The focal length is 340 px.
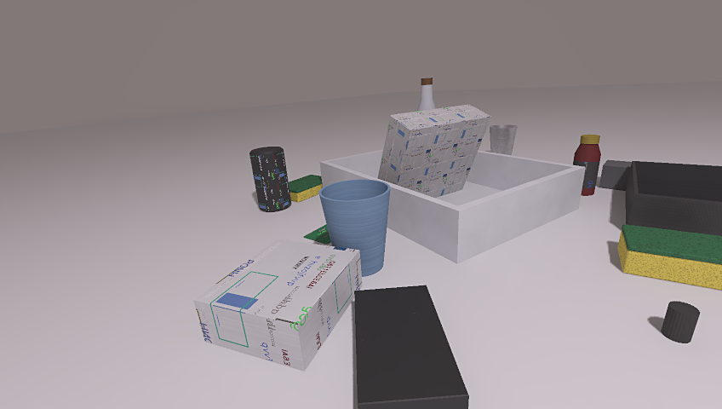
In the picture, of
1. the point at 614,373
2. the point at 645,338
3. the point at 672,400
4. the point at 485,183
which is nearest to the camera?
the point at 672,400

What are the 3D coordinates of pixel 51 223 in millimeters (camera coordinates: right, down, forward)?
(-646, 40, 704)

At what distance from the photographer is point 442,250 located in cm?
46.3

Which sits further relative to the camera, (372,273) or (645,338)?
(372,273)

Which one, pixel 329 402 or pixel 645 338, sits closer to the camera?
pixel 329 402

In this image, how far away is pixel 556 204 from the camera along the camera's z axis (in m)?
0.543

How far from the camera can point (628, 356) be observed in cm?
28.6

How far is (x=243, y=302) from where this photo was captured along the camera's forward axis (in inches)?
12.26

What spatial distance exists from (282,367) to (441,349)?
0.141 meters

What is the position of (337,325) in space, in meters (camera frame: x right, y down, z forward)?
(-0.024, 0.125, 0.347)

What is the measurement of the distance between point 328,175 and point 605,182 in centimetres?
56.0

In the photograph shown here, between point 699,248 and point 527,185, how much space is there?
19.4 centimetres

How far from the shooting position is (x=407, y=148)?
0.547 meters

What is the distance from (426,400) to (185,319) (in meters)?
0.277

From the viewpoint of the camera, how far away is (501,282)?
0.399 metres

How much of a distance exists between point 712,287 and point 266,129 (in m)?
2.045

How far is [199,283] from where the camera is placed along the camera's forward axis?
443mm

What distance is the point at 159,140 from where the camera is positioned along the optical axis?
191.8 cm

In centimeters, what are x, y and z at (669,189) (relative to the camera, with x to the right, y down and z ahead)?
(55.5, -2.7, 60.6)

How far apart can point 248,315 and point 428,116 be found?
0.433 metres

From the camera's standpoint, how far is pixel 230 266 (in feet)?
1.576

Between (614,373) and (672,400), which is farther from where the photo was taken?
(614,373)

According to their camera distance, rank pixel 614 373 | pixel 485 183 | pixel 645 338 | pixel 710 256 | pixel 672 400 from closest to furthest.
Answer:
1. pixel 672 400
2. pixel 614 373
3. pixel 645 338
4. pixel 710 256
5. pixel 485 183
